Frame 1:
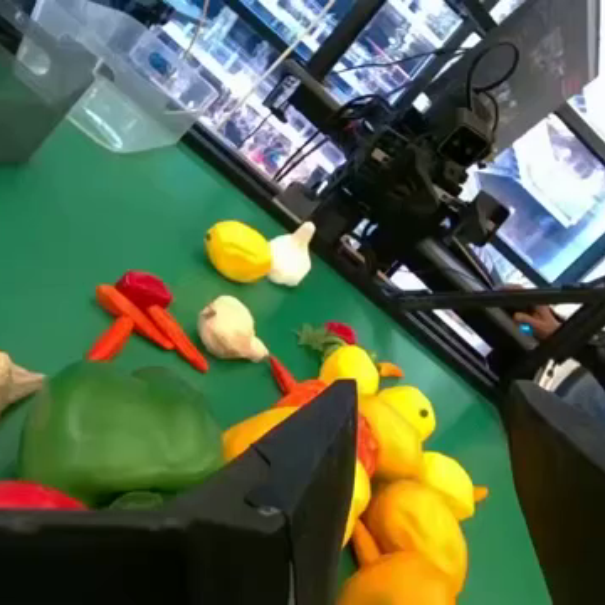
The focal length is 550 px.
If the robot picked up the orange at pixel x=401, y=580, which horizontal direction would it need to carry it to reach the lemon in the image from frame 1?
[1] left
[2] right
1
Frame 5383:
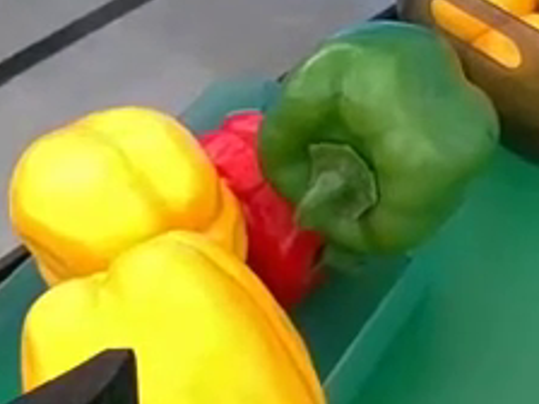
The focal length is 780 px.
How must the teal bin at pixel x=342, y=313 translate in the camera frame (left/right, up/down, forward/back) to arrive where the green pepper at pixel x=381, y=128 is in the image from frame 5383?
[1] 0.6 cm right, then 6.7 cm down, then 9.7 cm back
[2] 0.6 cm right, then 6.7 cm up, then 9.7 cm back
2
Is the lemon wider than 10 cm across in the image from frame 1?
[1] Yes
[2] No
2
